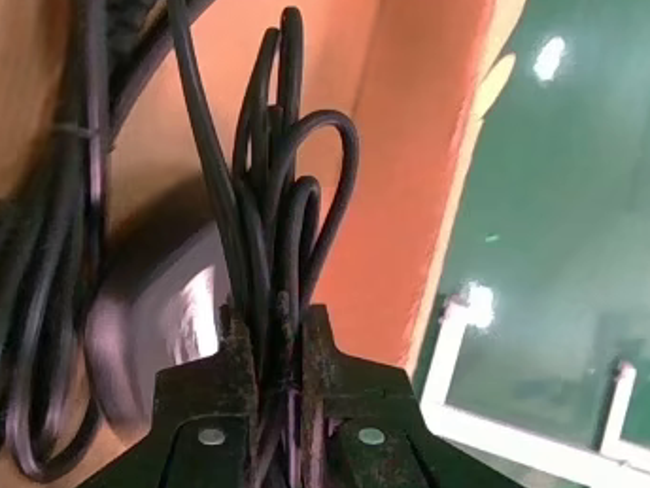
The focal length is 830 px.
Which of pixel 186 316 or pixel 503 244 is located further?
pixel 503 244

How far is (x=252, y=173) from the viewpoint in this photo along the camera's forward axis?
0.153 m

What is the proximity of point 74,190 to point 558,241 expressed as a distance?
1.209 ft

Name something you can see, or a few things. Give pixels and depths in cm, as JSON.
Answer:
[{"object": "box wall", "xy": [405, 139], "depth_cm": 32.6}, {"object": "mouse", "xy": [148, 320], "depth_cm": 23.9}]

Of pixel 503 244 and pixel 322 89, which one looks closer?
pixel 322 89

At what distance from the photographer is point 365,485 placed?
0.332ft

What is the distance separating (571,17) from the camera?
19.46 inches

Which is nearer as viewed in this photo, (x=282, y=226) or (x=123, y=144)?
(x=282, y=226)

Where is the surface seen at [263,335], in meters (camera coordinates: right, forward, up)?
(-0.011, 0.146, -0.016)

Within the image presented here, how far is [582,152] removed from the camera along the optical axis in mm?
532

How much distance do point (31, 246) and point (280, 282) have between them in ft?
0.346

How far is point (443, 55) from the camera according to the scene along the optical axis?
32.4 centimetres

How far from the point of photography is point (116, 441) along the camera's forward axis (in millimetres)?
267

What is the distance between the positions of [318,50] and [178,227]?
101 millimetres

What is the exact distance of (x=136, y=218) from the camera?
0.268 metres

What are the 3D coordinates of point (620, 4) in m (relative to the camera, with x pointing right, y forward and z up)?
(0.176, 0.539, 0.143)

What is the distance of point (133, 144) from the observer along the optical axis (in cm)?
26.5

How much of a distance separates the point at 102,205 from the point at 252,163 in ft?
0.324
